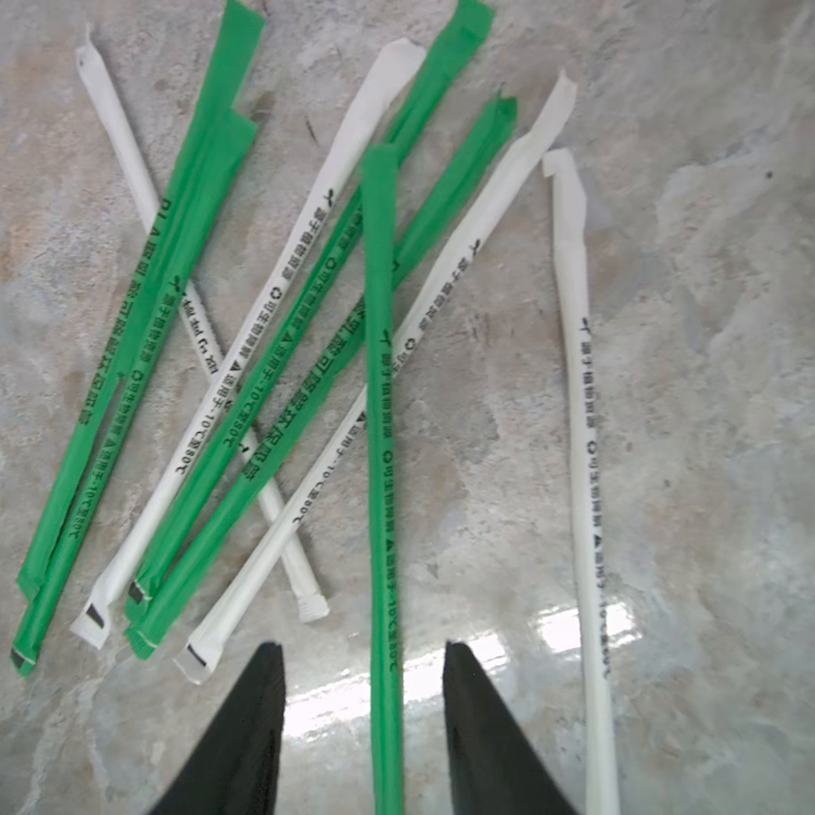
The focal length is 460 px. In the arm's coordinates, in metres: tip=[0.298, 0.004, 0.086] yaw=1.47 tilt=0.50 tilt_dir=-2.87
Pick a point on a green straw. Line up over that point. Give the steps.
Green straw: at (379, 394)
Spot straight below the gripper: (416, 555)
Offset right in the image ≈ -0.012 m
Offset up in the image ≈ 0.054 m
Image right, in the arm's axes = (cos(yaw), sin(yaw)) = (cos(1.47), sin(1.47)) = (0.101, 0.995)
Image up, in the arm's axes = (-sin(yaw), cos(yaw)) = (-0.995, 0.101)
Move = offset right × image right + offset up × image up = -0.012 × (0.101, 0.995) + 0.054 × (-0.995, 0.101) = (-0.055, -0.006) m
Target = tip + move = (0.298, 0.004) + (-0.055, -0.006) = (0.243, -0.002) m
Distance to move = √((-0.055)² + (-0.006)²) = 0.055 m
Lined up already (within 0.02 m)? 0.055 ≥ 0.02, so no
